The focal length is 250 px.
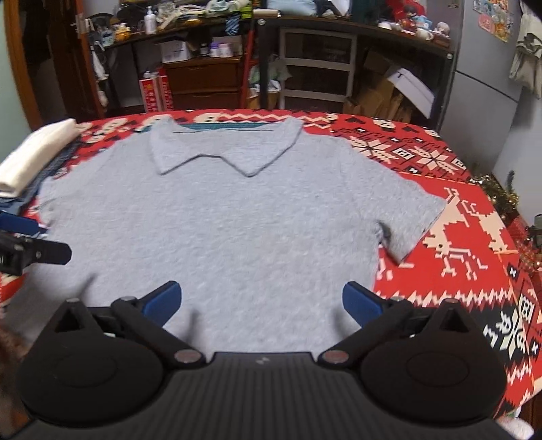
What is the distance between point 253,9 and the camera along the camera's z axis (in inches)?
33.49

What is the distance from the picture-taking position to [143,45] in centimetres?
148.8

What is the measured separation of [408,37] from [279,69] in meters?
0.765

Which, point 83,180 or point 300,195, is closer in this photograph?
point 300,195

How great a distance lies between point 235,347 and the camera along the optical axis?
0.169 m

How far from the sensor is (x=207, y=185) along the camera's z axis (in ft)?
1.009

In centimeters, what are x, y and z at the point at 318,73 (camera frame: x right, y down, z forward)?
(34.8, -91.2, 133.1)

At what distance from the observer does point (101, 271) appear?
8.49 inches

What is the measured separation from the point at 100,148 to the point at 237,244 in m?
0.398

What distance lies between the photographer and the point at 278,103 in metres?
1.504

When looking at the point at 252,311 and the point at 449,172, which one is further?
the point at 449,172

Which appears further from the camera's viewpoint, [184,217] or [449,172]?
[449,172]

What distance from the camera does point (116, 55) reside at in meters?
1.528

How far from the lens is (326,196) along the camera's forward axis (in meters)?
0.286

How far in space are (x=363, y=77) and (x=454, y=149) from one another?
690 millimetres

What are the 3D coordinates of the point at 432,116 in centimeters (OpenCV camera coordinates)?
(92.5, -57.0, 104.0)

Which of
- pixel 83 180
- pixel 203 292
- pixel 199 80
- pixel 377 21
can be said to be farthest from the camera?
pixel 199 80

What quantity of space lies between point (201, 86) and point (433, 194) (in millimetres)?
1440

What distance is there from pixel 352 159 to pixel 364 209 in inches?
4.39

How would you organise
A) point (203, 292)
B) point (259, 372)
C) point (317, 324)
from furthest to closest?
point (203, 292), point (317, 324), point (259, 372)

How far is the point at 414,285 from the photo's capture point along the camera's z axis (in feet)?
0.660

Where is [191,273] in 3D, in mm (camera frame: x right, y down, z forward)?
(-63, 46, 217)

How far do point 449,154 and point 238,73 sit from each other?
1.219 meters
